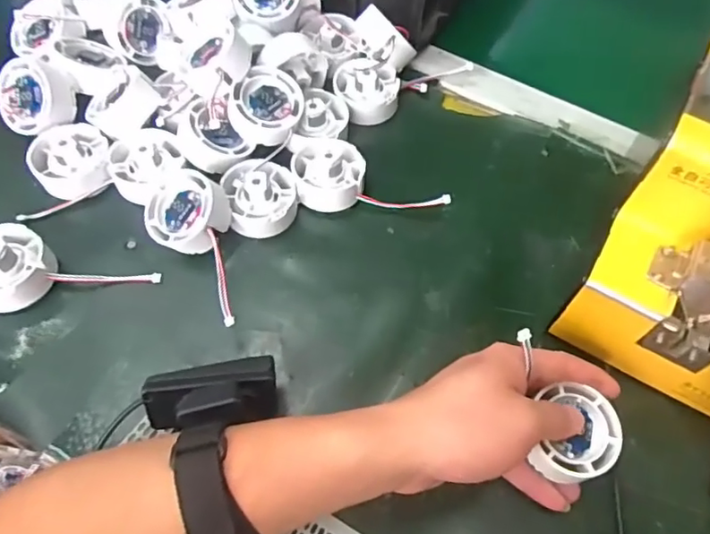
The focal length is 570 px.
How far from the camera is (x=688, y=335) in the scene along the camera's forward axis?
1.017 feet

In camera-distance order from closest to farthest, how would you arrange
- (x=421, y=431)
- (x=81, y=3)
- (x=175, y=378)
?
(x=421, y=431), (x=175, y=378), (x=81, y=3)

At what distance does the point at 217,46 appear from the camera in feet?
1.387

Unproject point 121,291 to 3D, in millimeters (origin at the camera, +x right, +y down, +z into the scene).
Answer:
(-158, 17, 394)

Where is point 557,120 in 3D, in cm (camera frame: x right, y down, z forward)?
(17.6, -12.7, 48.5)

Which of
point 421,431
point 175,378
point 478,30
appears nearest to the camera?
point 421,431

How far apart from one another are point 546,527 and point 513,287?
157 millimetres

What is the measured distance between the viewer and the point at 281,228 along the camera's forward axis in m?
0.418

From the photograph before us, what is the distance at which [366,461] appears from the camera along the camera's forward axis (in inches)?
10.52

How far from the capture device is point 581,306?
35.1 centimetres

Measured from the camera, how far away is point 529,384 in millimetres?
305

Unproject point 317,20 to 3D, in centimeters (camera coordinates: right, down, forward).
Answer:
(-3.2, -21.7, 50.2)

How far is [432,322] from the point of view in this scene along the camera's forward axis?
38.2cm

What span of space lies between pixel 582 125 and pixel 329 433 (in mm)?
360

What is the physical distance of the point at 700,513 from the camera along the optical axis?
12.99 inches

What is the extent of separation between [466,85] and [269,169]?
0.201 m

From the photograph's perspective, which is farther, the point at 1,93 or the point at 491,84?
the point at 491,84

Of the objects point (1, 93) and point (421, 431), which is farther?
point (1, 93)

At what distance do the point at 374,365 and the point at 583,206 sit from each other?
208 mm

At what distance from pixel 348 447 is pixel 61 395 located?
196mm

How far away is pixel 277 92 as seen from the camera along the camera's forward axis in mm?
436

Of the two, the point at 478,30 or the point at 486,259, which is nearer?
the point at 486,259

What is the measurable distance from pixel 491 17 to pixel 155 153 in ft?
2.025
